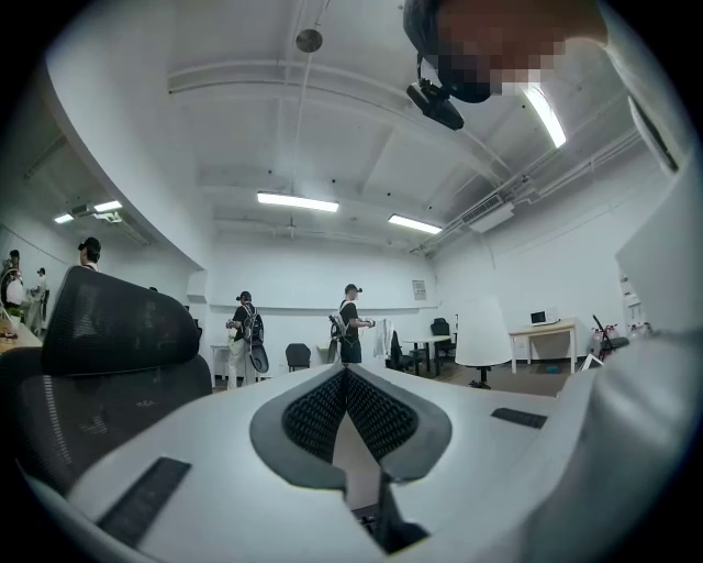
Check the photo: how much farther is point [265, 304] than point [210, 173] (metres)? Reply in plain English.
The depth offset of point [265, 304] relative to point [210, 173] is 1.21 m.

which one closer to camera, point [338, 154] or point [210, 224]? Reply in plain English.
Point [338, 154] and point [210, 224] differ in depth, and the closer of them is point [338, 154].

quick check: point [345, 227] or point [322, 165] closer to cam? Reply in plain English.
Of point [345, 227] and point [322, 165], the shallower in depth is point [322, 165].

